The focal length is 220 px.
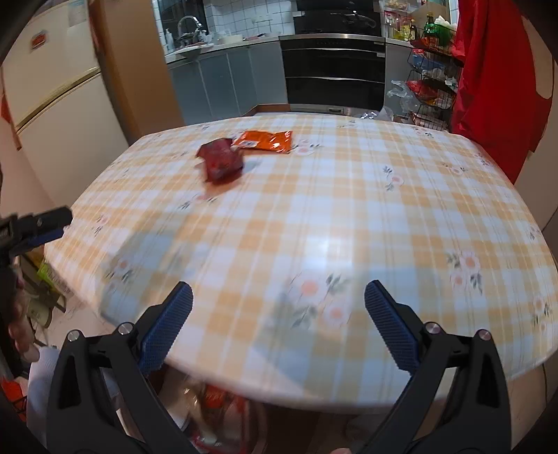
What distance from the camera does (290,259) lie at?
23.5cm

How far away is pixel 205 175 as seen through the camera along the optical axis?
37.7cm

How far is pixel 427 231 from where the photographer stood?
0.761 ft

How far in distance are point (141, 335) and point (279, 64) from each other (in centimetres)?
212.3

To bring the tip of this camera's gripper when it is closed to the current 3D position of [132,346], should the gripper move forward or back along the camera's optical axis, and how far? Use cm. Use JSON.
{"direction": "back", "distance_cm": 7.3}

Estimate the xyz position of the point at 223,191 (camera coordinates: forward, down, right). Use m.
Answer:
(0.335, -0.052, -0.090)

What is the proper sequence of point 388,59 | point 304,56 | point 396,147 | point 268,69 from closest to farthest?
1. point 396,147
2. point 388,59
3. point 304,56
4. point 268,69

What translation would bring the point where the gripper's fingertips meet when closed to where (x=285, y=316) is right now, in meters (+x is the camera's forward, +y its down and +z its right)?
(0.063, 0.052, 0.004)

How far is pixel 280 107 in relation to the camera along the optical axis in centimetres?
190.7

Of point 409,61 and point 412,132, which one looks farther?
point 409,61

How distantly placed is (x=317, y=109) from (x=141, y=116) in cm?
157.6

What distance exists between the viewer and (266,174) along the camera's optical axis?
0.350 meters

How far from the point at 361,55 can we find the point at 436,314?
75.37 inches

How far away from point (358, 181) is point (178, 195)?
0.304m

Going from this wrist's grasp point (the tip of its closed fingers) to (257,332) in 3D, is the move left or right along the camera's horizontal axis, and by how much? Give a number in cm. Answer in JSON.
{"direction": "left", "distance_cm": 2.2}

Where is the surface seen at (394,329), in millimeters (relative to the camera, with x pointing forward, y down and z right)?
(74, 45, 49)

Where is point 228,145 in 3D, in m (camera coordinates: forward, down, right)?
(0.384, -0.150, -0.097)

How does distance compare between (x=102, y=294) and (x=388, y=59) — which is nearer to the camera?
(x=102, y=294)

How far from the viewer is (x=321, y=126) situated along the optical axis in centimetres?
46.8

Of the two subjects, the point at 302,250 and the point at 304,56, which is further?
the point at 304,56

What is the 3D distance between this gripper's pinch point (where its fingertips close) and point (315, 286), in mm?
91

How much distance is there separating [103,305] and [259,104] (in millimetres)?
2194

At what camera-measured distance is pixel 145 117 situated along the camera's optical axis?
31.68 inches

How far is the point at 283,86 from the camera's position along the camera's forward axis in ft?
5.695

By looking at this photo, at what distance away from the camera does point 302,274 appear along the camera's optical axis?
0.221 metres

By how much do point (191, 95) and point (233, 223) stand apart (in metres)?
1.307

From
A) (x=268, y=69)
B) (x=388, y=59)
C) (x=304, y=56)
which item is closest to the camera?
(x=388, y=59)
